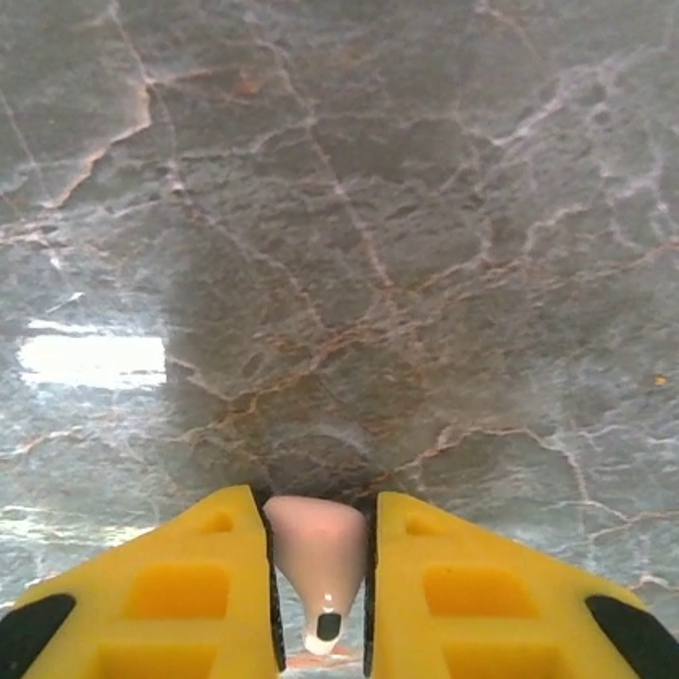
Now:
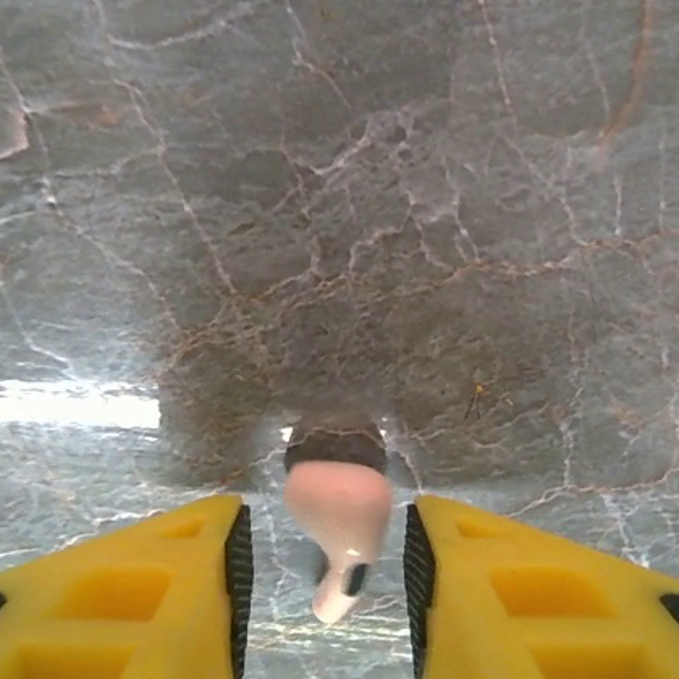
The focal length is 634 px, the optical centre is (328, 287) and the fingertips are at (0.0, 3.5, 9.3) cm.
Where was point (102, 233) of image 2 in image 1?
[238, 223]
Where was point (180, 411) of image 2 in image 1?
[321, 416]
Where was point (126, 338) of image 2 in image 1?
[263, 340]
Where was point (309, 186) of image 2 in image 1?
[485, 160]
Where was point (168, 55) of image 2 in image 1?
[323, 7]
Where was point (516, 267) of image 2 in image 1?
out of view
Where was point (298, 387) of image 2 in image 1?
[455, 385]
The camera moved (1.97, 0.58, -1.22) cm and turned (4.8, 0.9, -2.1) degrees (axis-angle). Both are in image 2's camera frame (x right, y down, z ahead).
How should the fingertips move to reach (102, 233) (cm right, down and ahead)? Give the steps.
Same point in image 1: (238, 223)
Lens distortion: small
Corrected for the turn = (238, 223) rotated by (-4.8, -0.9, 2.1) degrees = (230, 273)
Shift in x = 230 - 102 = 128 px
Pixels from centre = 230 - 328 = -98 px
Depth = (focal length × move right - pixels from centre × move ahead) / shift = (634 × 1.97 - (-98) × (-1.22)) / 128 = (1248.98 - 119.56) / 128 = 1129.42 / 128 = 8.8 cm
Right of the camera = (x - centre x) × depth / focal length = (102 - 328) × 8.8 / 634 = -3.1 cm
Down from the camera = (y - centre y) × depth / focal length = (233 - 287) × 8.8 / 634 = -0.7 cm
From the fingertips = (right, down, depth) - fingertips = (-3.1, -0.7, 8.8) - (0.0, 3.5, 9.3) = (-3.1, -4.2, -0.5) cm
Would closing now pinch that exact spot? no
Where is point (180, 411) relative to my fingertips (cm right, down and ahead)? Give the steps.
Same point in image 1: (321, 416)
Lens distortion: small
Corrected for the turn = (321, 416) rotated by (-4.8, -0.9, 2.1) degrees = (305, 472)
Shift in x = 305 - 180 = 125 px
Pixels from centre = 305 - 328 = -23 px
Depth = (focal length × move right - pixels from centre × move ahead) / shift = (634 × 1.97 - (-23) × (-1.22)) / 125 = (1248.98 - 28.06) / 125 = 1220.92 / 125 = 9.8 cm
Right of the camera = (x - centre x) × depth / focal length = (180 - 328) × 9.8 / 634 = -2.3 cm
Down from the camera = (y - centre y) × depth / focal length = (411 - 287) × 9.8 / 634 = 1.9 cm
From the fingertips = (right, down, depth) - fingertips = (-2.3, 1.9, 9.8) - (0.0, 3.5, 9.3) = (-2.3, -1.6, 0.5) cm
Would closing now pinch that exact spot? maybe
